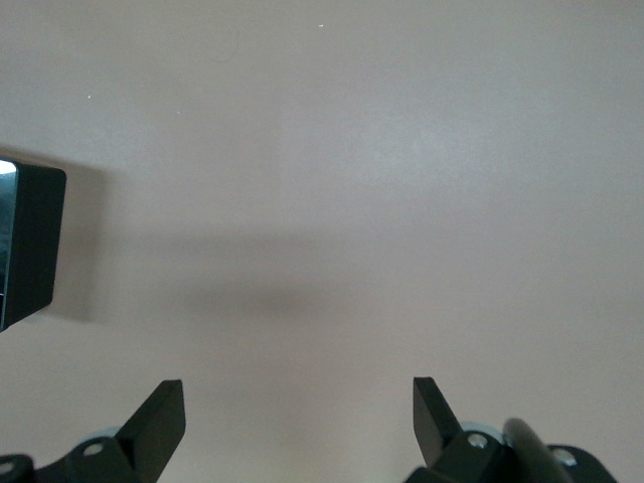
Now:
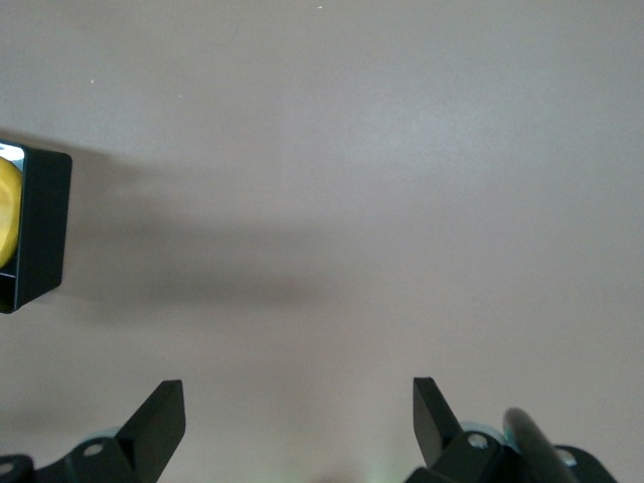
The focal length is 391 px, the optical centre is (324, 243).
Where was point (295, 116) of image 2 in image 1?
[295, 133]
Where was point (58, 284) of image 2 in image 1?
[49, 302]
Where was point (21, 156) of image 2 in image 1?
[13, 172]
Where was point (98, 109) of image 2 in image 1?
[94, 124]
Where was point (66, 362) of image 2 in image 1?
[54, 384]
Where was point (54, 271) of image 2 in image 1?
[45, 289]
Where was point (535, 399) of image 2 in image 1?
[540, 425]
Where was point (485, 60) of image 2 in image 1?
[487, 80]
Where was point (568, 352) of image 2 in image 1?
[572, 376]
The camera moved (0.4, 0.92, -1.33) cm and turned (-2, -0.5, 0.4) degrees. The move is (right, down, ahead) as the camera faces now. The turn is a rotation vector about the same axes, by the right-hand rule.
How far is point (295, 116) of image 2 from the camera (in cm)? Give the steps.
In image 1: (295, 133)
Lens distortion: small
Corrected for the turn = (295, 133) rotated by (2, 0.5, -0.4) degrees = (297, 118)
Shift in x = 297 - 295 = 2 px, too small to triangulate
Depth by eye ≈ 58.3 cm
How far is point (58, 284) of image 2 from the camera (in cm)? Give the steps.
In image 1: (49, 302)
Lens distortion: small
Corrected for the turn = (49, 302) rotated by (2, 0.5, -0.4) degrees = (56, 290)
Shift in y = 290 - 284 = 6 px, too small to triangulate
Depth by eye ≈ 64.2 cm
